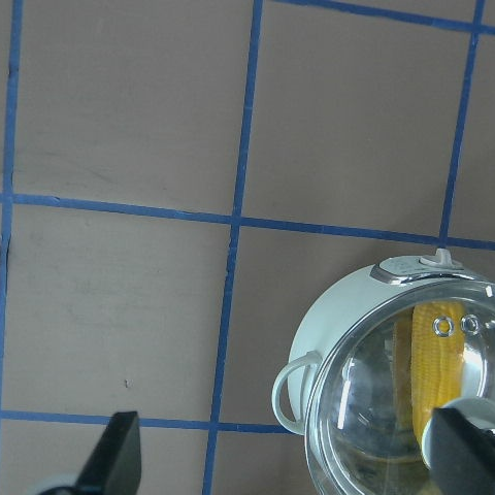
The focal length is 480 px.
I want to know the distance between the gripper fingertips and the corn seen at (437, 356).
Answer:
Something like 36.0cm.
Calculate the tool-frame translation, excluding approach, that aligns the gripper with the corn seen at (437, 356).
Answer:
Go 17.8cm right and 8.1cm down.
